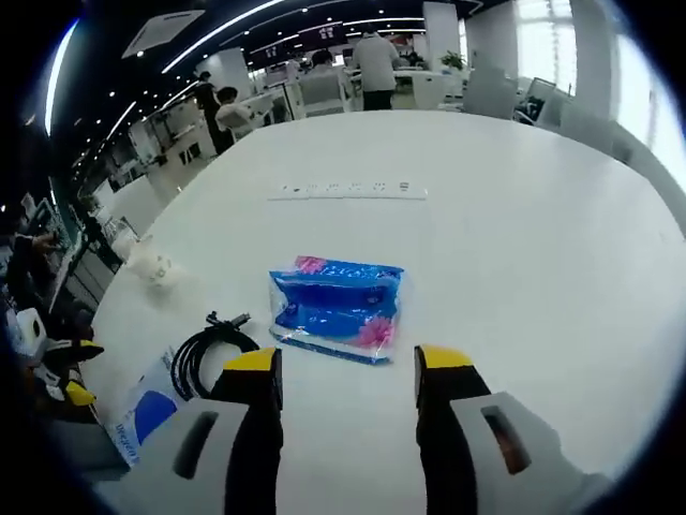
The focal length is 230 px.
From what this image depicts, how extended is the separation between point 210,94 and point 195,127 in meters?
1.279

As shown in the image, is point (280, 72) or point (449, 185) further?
point (280, 72)

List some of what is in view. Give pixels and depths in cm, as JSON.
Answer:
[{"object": "blue tissue pack", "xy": [338, 308], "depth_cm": 20.7}]

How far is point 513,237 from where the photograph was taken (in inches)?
9.78

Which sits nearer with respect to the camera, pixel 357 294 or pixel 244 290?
pixel 357 294

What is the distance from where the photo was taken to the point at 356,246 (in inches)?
11.32

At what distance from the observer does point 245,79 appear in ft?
10.133

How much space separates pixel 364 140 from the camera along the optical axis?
1.747ft

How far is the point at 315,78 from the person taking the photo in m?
1.653

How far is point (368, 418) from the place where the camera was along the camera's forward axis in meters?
0.155

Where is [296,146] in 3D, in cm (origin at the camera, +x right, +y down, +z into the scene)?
(-14.3, -31.1, 58.9)

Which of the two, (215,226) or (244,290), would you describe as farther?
(215,226)

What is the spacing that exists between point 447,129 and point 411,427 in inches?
26.67

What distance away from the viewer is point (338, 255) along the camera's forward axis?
11.10 inches

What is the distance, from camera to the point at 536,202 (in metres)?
0.284

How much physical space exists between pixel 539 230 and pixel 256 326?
1.331 feet

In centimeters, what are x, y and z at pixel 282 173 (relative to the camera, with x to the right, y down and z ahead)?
(-14.4, -18.4, 47.8)

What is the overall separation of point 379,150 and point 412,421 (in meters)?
0.494
